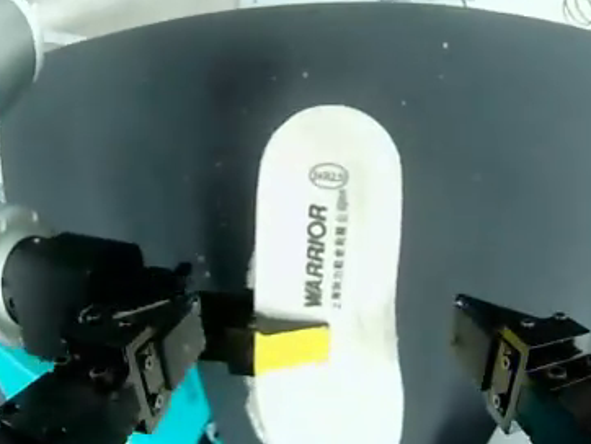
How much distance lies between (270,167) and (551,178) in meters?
0.26

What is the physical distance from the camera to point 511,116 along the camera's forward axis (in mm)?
244

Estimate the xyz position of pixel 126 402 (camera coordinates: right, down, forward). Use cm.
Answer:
(-3.8, 4.1, 6.3)

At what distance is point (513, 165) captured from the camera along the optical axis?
0.839 feet

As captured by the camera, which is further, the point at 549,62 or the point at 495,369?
the point at 549,62

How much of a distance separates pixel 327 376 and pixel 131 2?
144.0 centimetres

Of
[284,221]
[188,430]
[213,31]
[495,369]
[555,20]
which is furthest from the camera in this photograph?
[555,20]

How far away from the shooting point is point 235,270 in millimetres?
355

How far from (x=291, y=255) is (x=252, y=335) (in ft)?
0.14

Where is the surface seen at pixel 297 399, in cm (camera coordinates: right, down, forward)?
(0.0, 10.0, 17.7)

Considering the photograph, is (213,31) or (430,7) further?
(213,31)

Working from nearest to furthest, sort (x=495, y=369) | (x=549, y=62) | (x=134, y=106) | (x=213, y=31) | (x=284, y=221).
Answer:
(x=495, y=369) < (x=284, y=221) < (x=549, y=62) < (x=213, y=31) < (x=134, y=106)

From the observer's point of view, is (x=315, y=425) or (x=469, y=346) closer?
(x=469, y=346)

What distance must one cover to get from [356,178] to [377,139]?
0.02m

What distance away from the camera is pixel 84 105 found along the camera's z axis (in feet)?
1.17

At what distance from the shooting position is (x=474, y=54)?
23.8cm

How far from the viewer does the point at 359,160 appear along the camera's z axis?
5.86 inches

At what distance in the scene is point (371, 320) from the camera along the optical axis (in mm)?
163

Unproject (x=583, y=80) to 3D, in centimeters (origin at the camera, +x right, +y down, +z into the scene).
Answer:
(26.2, -12.1, 21.3)

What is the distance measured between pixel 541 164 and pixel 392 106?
14.7 cm

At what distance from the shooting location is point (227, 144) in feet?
1.04

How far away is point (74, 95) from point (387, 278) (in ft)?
1.40

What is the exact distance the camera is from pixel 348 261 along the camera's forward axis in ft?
0.52
